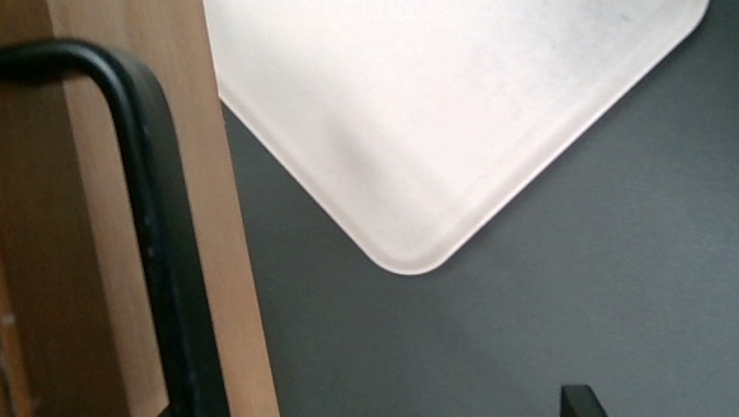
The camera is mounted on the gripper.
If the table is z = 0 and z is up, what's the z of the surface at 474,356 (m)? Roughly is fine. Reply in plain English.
Relative to the table, the height of the surface at 474,356 is 0.00m.
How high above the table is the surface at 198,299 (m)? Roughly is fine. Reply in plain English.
The surface at 198,299 is 0.26m above the table.
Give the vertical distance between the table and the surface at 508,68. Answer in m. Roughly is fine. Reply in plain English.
The surface at 508,68 is 0.00m above the table.
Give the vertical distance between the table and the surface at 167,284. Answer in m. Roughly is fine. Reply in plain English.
Measured up from the table, the surface at 167,284 is at 0.27m.
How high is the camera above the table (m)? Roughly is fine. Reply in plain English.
The camera is 0.38m above the table.
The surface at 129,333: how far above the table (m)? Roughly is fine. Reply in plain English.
Relative to the table, the height of the surface at 129,333 is 0.24m.
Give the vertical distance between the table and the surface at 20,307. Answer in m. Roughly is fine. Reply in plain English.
Measured up from the table, the surface at 20,307 is at 0.27m.
